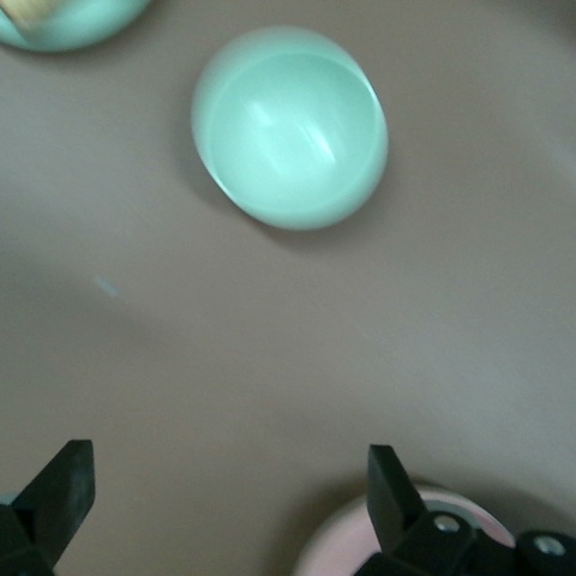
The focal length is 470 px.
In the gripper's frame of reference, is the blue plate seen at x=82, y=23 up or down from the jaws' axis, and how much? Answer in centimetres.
Up by 25.8cm.

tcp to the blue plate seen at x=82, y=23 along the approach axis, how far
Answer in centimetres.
~22.5cm.

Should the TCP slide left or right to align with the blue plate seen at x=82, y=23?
Left.

